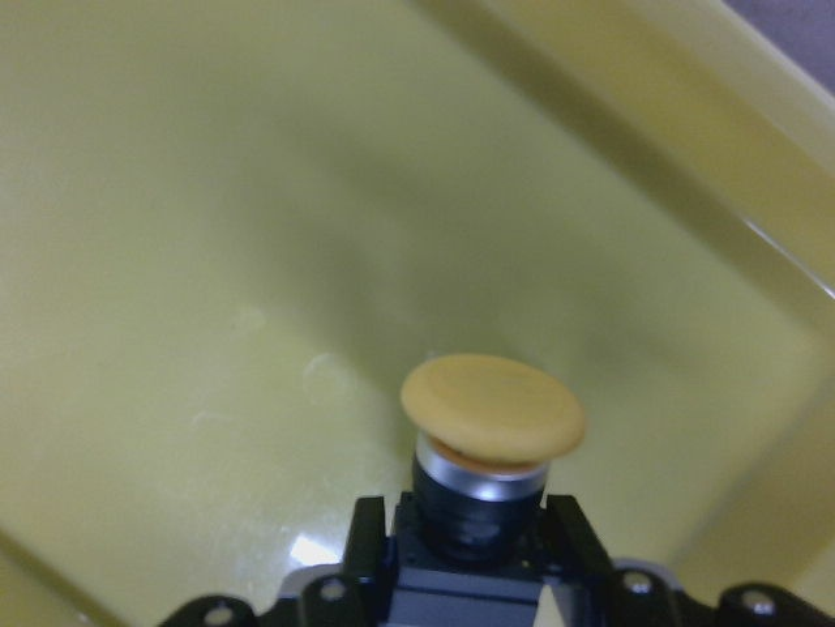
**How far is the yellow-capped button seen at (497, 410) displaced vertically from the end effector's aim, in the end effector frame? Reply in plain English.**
Viewed through the wrist-mounted camera, the yellow-capped button seen at (497, 410) is displaced vertically from the gripper's boresight by 4.1 cm up.

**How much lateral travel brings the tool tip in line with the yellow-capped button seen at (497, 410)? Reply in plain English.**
Lining my fingers up with the yellow-capped button seen at (497, 410) takes a sideways move of 0.4 cm to the right.

